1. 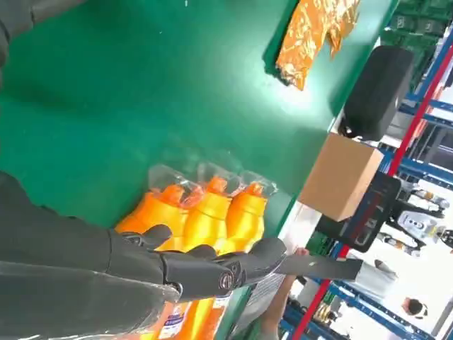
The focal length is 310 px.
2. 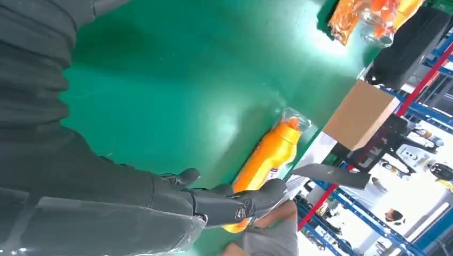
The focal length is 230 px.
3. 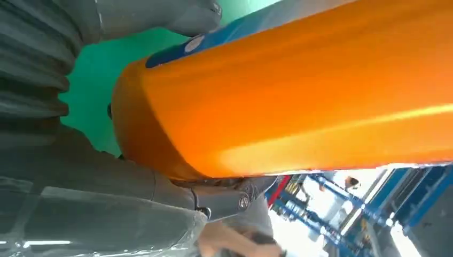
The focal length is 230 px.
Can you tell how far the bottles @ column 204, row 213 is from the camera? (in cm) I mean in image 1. 33.2 cm
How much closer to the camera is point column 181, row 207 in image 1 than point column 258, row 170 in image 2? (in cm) 13.9 cm
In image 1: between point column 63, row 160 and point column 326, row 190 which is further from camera Point column 326, row 190
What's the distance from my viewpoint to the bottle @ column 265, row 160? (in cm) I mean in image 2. 41.7 cm
